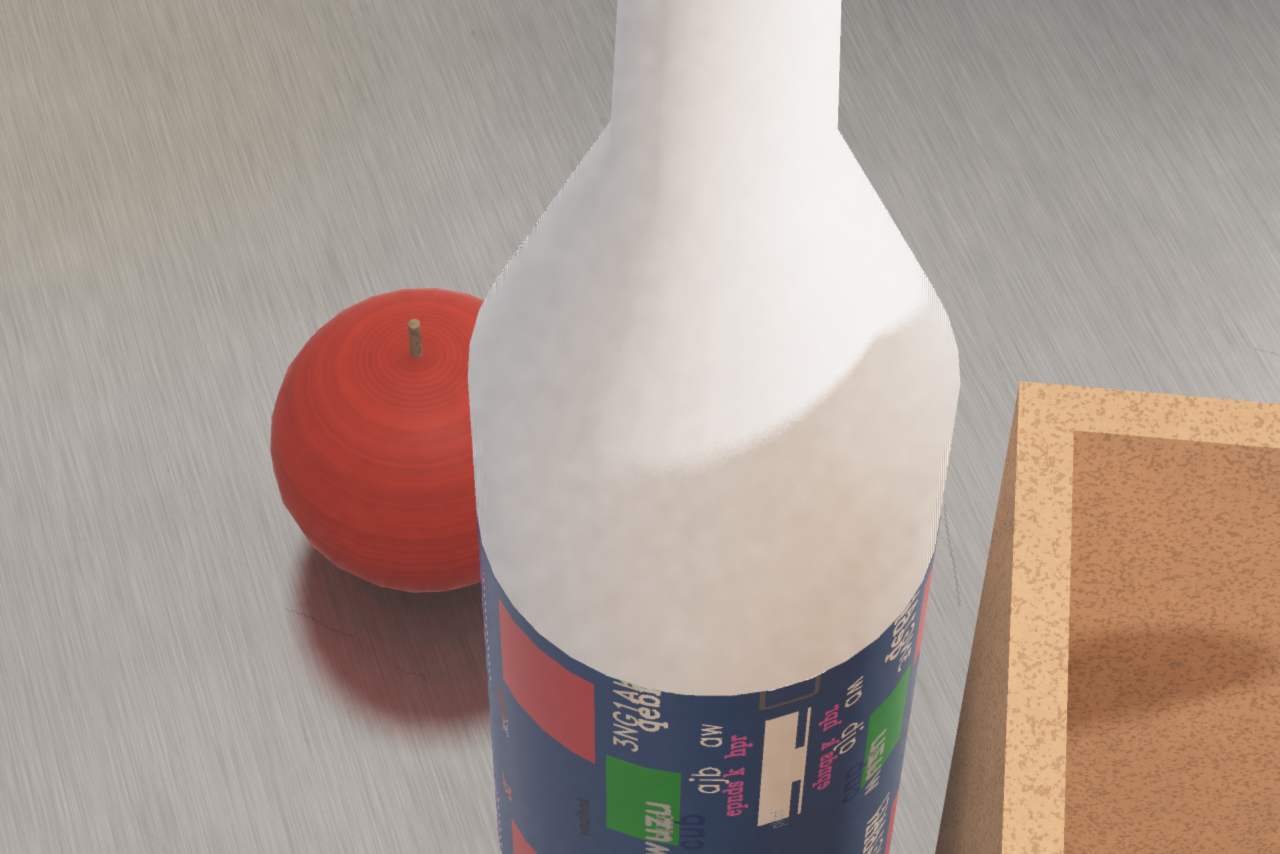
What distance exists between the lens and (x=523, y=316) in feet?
1.45

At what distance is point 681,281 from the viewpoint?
0.42m

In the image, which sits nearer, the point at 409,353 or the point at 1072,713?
the point at 1072,713

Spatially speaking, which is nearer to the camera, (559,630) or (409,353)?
(559,630)

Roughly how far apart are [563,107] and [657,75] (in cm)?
35.3

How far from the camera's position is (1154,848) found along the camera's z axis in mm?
504

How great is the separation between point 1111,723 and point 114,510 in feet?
0.91

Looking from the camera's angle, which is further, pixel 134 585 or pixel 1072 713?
pixel 134 585

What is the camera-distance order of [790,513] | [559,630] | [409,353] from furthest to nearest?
[409,353], [559,630], [790,513]

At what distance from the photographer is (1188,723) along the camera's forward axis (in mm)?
471

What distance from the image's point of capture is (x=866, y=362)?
1.418 feet

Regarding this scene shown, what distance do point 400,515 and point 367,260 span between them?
0.12m

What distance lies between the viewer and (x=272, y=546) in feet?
2.18

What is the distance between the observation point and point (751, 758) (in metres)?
0.48

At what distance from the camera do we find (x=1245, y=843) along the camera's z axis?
49.9 centimetres

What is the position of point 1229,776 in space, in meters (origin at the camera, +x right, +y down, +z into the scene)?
(0.095, 0.056, 0.482)

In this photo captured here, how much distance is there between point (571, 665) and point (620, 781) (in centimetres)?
3.1

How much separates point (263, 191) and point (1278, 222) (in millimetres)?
246

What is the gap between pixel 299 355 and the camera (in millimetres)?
636

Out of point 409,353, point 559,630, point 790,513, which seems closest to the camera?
point 790,513

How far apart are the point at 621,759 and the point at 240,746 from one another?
0.17 m

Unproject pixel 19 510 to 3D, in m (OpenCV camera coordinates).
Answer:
(-0.139, 0.019, 0.671)

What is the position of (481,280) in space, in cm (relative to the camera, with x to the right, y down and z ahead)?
(-3.8, -3.5, 71.1)
